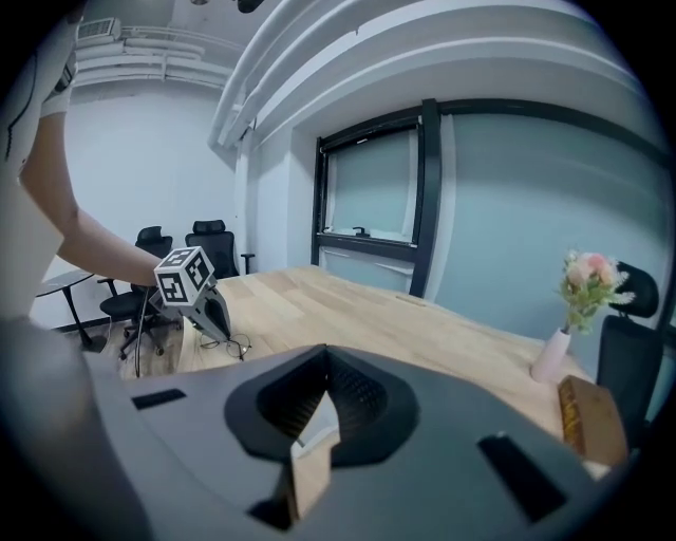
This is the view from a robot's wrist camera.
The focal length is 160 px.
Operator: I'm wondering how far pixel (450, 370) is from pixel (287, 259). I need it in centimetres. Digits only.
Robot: 121.9
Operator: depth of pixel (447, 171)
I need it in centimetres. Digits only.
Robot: 67.4
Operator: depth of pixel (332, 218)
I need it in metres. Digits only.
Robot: 1.328
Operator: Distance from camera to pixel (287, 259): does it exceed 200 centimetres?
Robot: no
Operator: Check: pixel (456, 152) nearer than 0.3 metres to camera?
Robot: no
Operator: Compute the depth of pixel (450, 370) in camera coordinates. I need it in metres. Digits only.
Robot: 0.257
